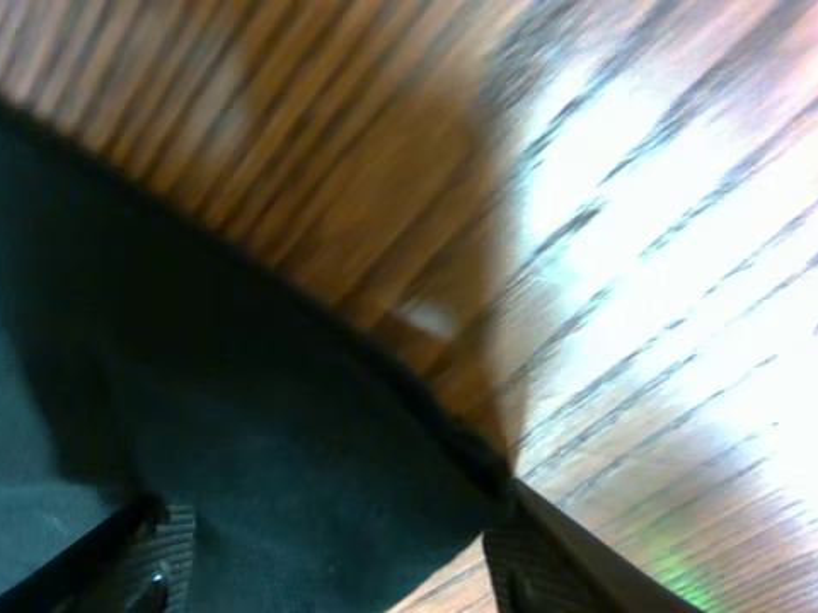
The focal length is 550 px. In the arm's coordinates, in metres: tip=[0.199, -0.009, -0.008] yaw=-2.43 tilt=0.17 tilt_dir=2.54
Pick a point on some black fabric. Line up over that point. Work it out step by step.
Black fabric: pixel (60, 363)
Where the gripper would land: (336, 507)
Offset right in the picture ≈ -0.039 m
Offset up in the picture ≈ 0.031 m
Picture right, in the arm's axes = (cos(yaw), sin(yaw)) = (cos(-2.43), sin(-2.43)) = (-0.757, -0.653)
Picture up, in the arm's axes = (-sin(yaw), cos(yaw)) = (0.653, -0.757)
Move = offset right × picture right + offset up × picture up = -0.039 × (-0.757, -0.653) + 0.031 × (0.653, -0.757) = (0.050, 0.002) m
Goal = tip + move = (0.199, -0.009) + (0.050, 0.002) = (0.249, -0.007) m
Length of the move = √(0.050² + 0.002²) = 0.050 m
Already lined up (within 0.02 m)? 0.050 ≥ 0.02, so no
